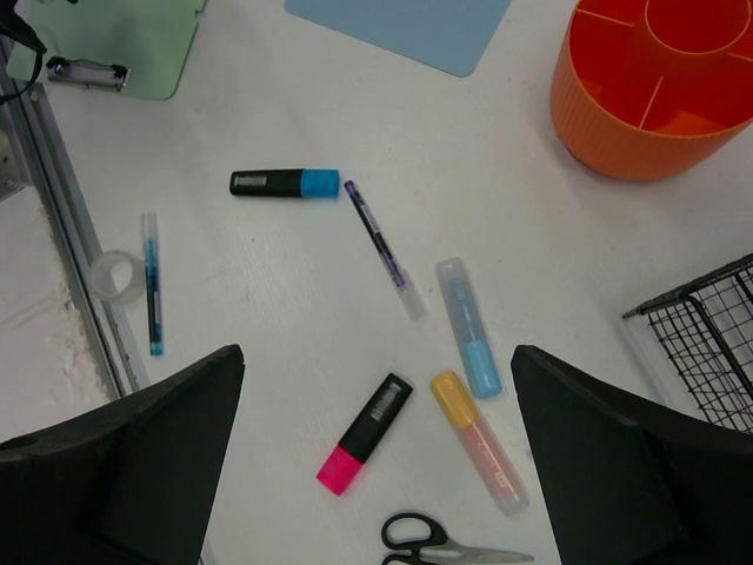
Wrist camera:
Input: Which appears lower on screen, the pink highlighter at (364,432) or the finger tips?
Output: In the 2D image, the pink highlighter at (364,432) appears lower than the finger tips.
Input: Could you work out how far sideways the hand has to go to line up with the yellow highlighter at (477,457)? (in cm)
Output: Approximately 7.7cm to the right.
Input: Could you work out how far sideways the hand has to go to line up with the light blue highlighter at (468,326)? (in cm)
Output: Approximately 7.4cm to the right.
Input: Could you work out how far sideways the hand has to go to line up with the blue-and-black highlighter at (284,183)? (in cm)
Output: Approximately 8.6cm to the left.
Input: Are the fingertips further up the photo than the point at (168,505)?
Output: Yes.
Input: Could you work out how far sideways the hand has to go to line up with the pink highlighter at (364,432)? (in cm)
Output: Approximately 1.2cm to the left.
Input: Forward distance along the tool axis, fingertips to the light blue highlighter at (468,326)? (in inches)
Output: It's 5.8in.
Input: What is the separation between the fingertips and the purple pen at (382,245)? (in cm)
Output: 26.8cm, roughly.
